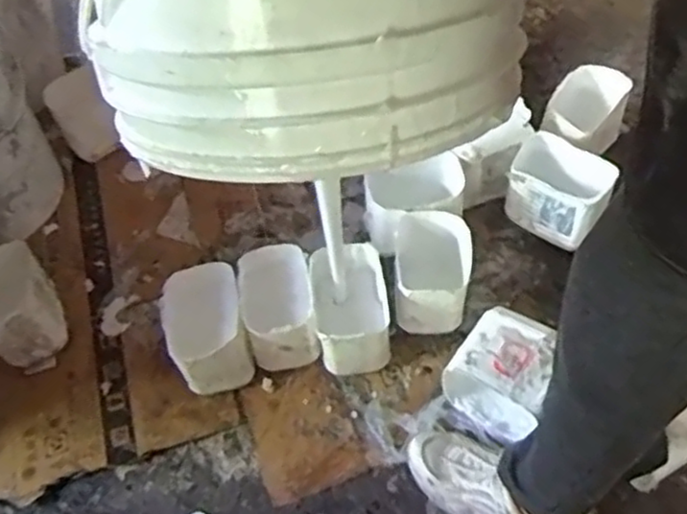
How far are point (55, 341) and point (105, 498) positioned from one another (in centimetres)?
25.3

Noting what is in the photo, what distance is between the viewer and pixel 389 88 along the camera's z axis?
44.0 cm

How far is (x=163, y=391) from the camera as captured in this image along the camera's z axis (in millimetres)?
1098

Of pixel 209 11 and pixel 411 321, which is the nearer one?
pixel 209 11

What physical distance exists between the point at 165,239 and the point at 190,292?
260mm

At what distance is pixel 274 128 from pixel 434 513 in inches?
27.54

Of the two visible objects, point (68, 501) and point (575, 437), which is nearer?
point (575, 437)

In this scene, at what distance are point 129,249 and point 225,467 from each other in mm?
424

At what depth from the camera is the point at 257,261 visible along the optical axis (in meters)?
1.114

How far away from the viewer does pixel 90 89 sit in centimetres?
128.6

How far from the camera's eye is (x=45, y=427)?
1.067 meters

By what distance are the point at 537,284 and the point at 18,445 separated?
0.831 m

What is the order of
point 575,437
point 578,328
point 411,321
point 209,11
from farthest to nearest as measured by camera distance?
1. point 411,321
2. point 575,437
3. point 578,328
4. point 209,11

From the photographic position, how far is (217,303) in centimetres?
102.7

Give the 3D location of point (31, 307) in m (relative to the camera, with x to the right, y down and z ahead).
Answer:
(-0.464, 0.075, 1.065)

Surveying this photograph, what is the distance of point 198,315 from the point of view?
1010 millimetres

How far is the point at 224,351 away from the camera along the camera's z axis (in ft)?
3.310

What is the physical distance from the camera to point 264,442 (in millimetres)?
1043

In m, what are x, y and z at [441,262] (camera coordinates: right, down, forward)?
(0.162, 0.009, 1.180)

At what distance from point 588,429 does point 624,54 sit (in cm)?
99.1

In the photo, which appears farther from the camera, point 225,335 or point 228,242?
point 228,242

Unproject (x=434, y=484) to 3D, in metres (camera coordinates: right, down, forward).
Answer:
(0.123, 0.308, 0.969)

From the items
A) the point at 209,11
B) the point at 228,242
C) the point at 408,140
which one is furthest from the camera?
the point at 228,242
